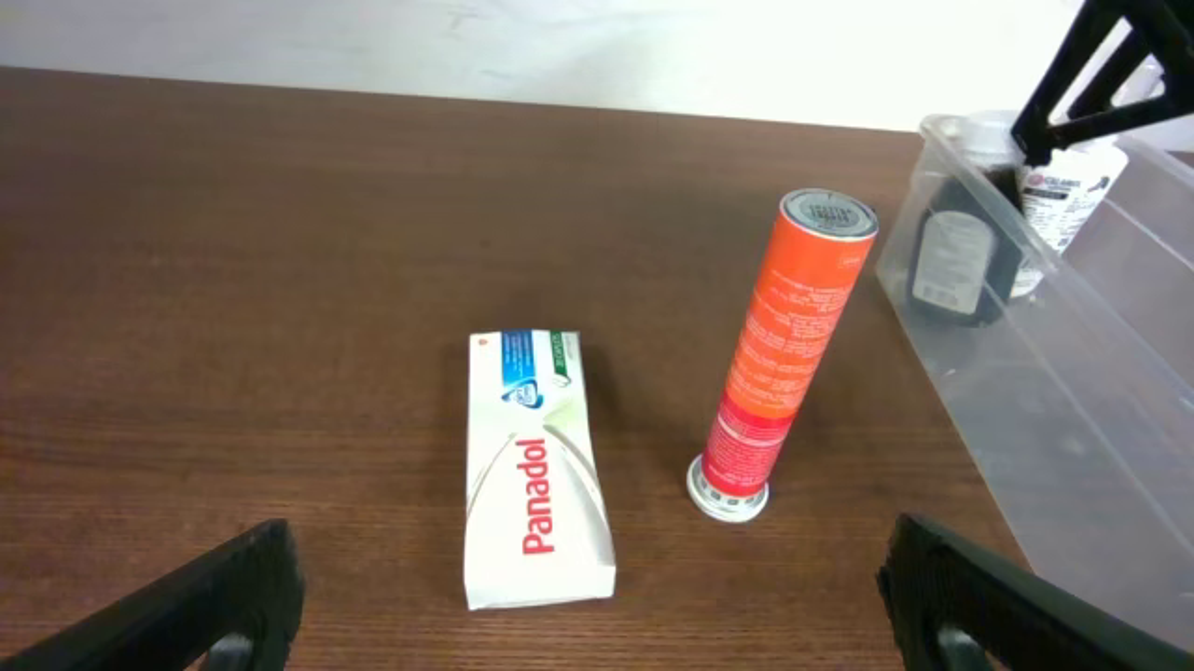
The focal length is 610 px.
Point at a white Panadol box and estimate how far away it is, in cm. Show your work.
Position in the image: (536, 524)
Endpoints: (467, 471), (594, 465)
Apparent size = √((594 − 467)² + (471 − 465)²) = 127 px
Physical size ≈ 4.7 cm
Distance = focal length × physical size / apparent size = 610 × 4.7 / 127 = 22.6 cm
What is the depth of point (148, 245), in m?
0.357
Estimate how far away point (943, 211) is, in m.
0.323
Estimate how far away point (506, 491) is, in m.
0.219
